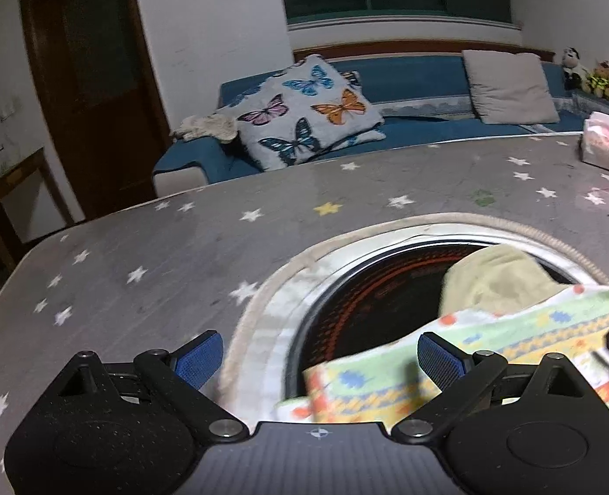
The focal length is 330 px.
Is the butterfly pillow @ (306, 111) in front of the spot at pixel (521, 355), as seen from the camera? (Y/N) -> N
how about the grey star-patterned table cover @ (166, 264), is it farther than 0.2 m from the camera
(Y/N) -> Y
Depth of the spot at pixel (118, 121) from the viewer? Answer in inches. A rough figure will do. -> 68 in
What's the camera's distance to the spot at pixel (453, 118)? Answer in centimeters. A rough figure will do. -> 159 cm
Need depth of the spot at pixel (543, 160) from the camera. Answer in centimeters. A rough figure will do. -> 35 cm
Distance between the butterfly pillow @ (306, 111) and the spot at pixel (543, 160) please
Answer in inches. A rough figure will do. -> 43 in
